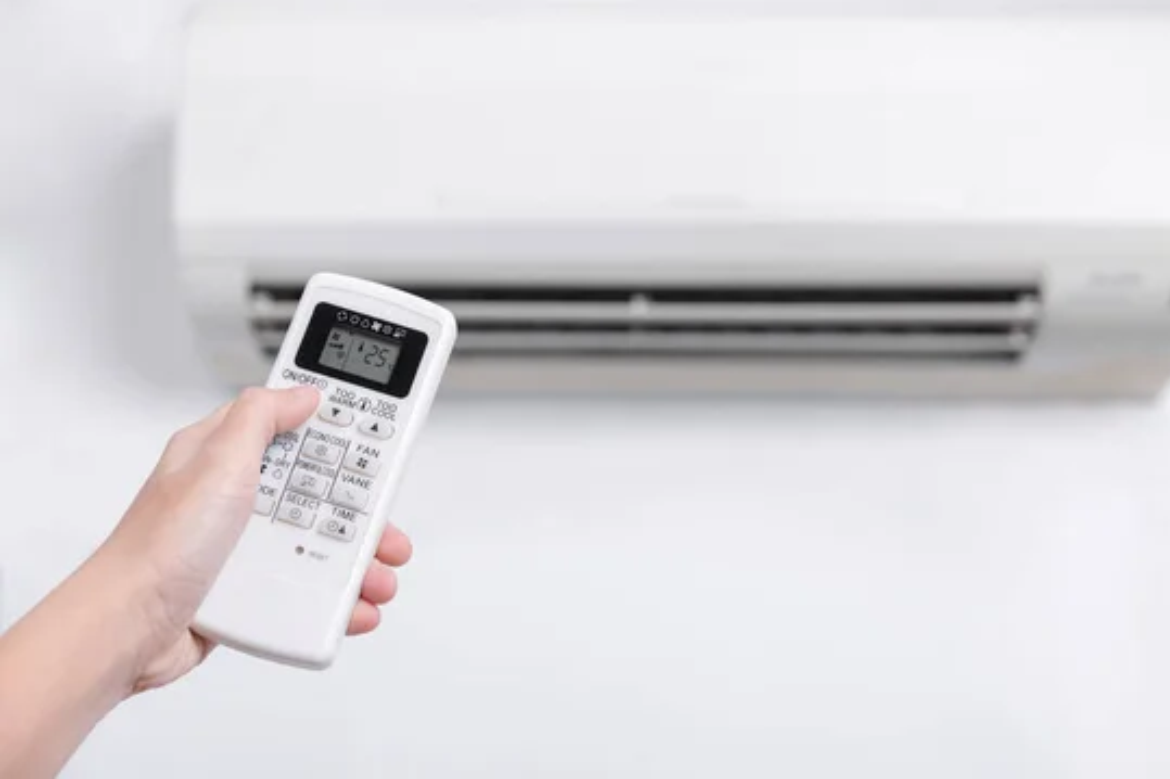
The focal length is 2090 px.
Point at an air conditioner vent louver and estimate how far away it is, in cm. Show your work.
Location: (713, 322)
Endpoints: (250, 315), (1038, 322)
Size in the image = √((1038 - 250)² + (322 - 315)²) = 788 px
Actual size ≈ 60.6 cm
Distance = focal length · actual size / size in the image = 2090 · 60.6 / 788 = 160.7 cm
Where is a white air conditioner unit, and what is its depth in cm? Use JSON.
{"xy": [715, 194], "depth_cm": 154.6}
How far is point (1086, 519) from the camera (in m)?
1.660
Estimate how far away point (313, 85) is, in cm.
154.7
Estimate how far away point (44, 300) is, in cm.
170.5
